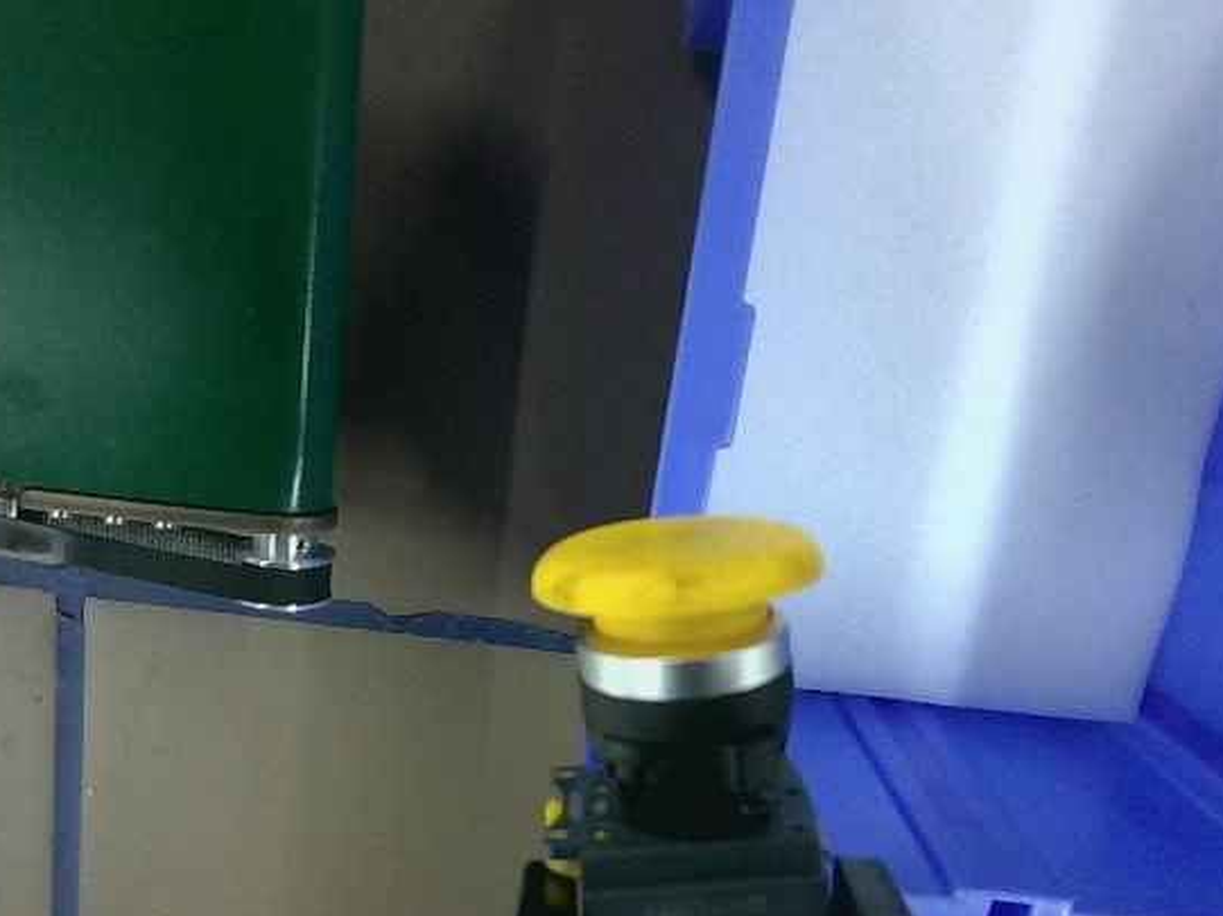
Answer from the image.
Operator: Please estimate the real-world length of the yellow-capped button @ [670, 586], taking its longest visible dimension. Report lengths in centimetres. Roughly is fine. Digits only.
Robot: 4
